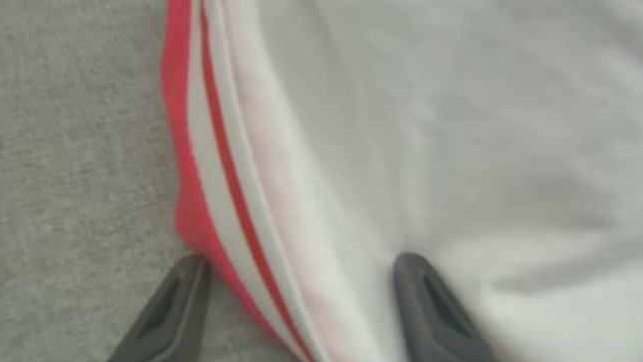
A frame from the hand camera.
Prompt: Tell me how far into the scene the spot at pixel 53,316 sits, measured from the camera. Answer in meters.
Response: 0.092 meters

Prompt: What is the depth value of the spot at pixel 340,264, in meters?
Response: 0.084 meters

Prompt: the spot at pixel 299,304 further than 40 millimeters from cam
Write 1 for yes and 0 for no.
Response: 1

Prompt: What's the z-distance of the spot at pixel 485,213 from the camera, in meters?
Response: 0.092 meters

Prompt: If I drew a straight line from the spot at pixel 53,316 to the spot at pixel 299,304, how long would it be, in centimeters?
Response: 5.0 centimeters

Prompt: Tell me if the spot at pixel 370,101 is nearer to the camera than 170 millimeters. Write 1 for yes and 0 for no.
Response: 1

